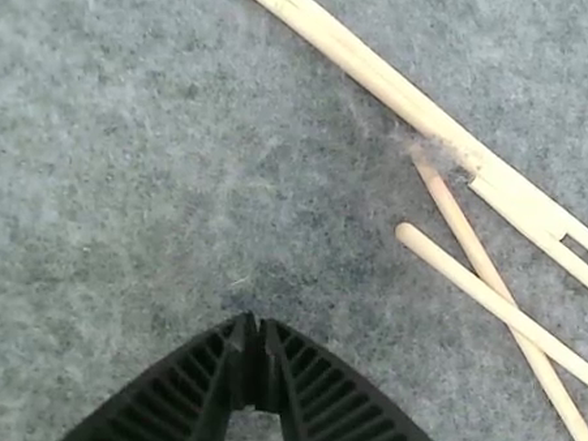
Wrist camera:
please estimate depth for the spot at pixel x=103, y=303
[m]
0.145 metres.
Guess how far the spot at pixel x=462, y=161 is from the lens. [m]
0.189 metres.
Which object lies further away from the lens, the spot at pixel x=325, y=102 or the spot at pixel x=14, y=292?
The spot at pixel x=325, y=102.
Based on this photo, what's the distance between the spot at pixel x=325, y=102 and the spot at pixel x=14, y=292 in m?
0.101 metres.
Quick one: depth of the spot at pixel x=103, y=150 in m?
0.155 metres.
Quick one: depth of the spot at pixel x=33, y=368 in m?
0.137 metres.
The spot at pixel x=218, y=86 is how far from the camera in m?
0.171 metres.
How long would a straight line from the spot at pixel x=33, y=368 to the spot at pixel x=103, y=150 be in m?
0.057 metres.
